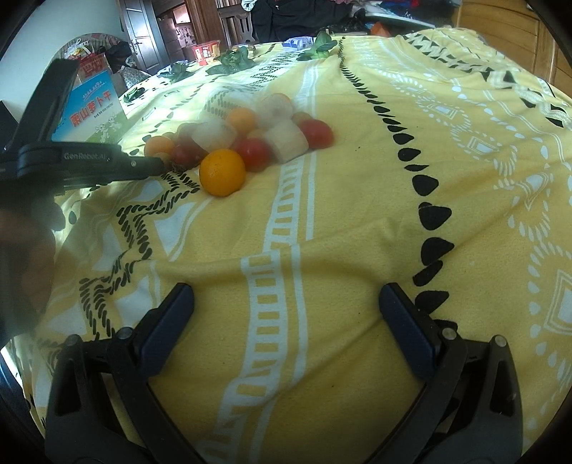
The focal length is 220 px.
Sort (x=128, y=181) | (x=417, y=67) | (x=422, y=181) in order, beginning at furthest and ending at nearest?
1. (x=417, y=67)
2. (x=128, y=181)
3. (x=422, y=181)

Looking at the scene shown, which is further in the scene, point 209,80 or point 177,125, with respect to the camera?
point 209,80

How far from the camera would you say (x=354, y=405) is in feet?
0.216

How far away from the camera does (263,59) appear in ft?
1.874

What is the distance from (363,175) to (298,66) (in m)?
0.435

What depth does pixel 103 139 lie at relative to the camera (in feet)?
0.934

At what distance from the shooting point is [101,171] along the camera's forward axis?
0.107 m

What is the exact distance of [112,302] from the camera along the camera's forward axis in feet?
0.344

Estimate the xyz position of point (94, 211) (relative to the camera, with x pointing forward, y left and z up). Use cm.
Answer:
(16.2, 19.1, 1.6)

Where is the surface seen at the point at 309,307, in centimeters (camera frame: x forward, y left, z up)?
(9.7, -1.3, -3.7)

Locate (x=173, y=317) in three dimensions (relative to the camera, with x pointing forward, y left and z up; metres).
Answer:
(0.082, 0.047, -0.039)

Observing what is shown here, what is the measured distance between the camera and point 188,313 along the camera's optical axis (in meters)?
0.095

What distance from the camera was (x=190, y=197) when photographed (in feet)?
0.511

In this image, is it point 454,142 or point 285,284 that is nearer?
point 285,284

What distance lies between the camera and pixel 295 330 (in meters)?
0.091

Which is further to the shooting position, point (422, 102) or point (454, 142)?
point (422, 102)

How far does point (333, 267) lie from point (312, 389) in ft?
0.197

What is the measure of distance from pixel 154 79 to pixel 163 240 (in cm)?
119.5

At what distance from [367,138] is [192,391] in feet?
0.667

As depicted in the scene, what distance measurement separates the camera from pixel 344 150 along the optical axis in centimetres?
15.7

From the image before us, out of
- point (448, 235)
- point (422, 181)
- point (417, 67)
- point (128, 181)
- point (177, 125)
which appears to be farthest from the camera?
point (417, 67)

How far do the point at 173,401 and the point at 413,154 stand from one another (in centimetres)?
21.1

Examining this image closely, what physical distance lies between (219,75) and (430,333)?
2.062ft
